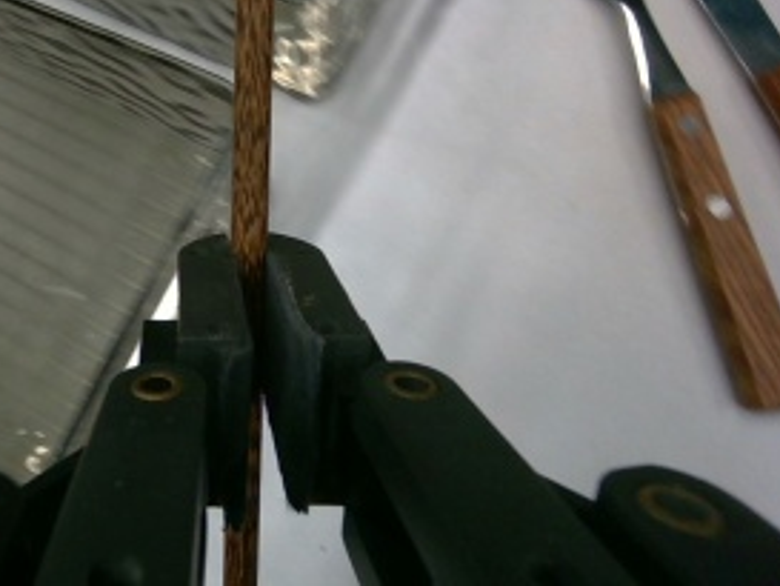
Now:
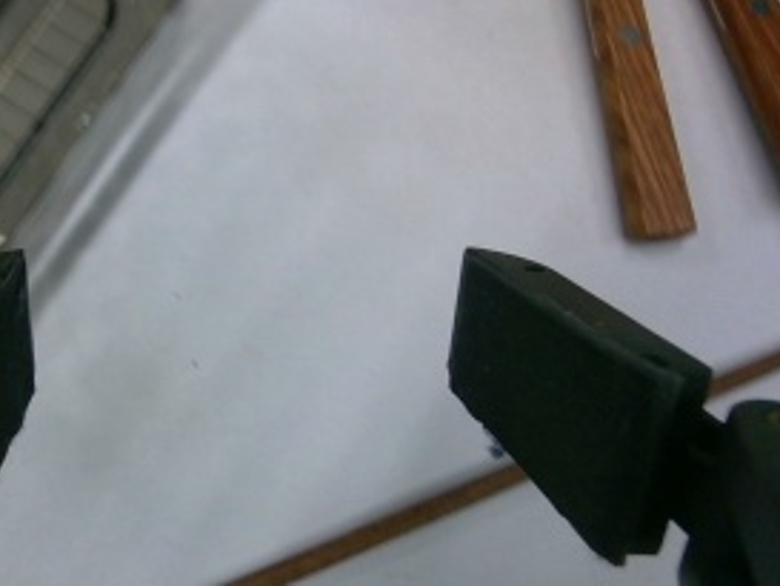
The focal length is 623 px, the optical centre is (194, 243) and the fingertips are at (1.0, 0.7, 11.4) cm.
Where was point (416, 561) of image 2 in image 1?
out of view
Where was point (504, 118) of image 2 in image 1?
[597, 289]
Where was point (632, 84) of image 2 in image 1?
[728, 257]
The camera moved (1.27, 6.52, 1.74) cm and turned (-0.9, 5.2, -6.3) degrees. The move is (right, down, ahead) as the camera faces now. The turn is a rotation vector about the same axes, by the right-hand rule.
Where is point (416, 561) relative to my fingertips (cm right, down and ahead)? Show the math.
In image 1: out of view, so can't triangulate
Depth ≈ 17.9 cm
Right of the camera = (x − centre x) × depth / focal length = (416 − 194) × 17.9 / 623 = 6.4 cm
Down from the camera = (y − centre y) × depth / focal length = (561 − 243) × 17.9 / 623 = 9.1 cm
From the fingertips = (right, down, depth) − fingertips = (6.4, 9.1, 17.9) − (1.0, 0.7, 11.4) = (5.4, 8.4, 6.5) cm
Would the fingertips close on that exact spot? no
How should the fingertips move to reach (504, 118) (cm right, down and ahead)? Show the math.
In image 1: (597, 289)
Lens distortion: small
With the camera's turn undone = (597, 289) rotated by (0.9, -5.2, 6.3) degrees = (514, 316)
Disparity in y = 316 − 118 = 198 px
Pixels from centre = 316 − 243 = 73 px
Depth = (focal length × move down − pixels from centre × move ahead) / disparity = (623 × 6.52 − 73 × 1.74) / 198 = (4061.96 − 127.02) / 198 = 3934.94 / 198 = 19.9 cm
Right of the camera = (x − centre x) × depth / focal length = (504 − 194) × 19.9 / 623 = 9.9 cm
Down from the camera = (y − centre y) × depth / focal length = (118 − 243) × 19.9 / 623 = -4.0 cm
From the fingertips = (right, down, depth) − fingertips = (9.9, -4.0, 19.9) − (1.0, 0.7, 11.4) = (8.9, -4.7, 8.5) cm
Would the fingertips close on that exact spot? no
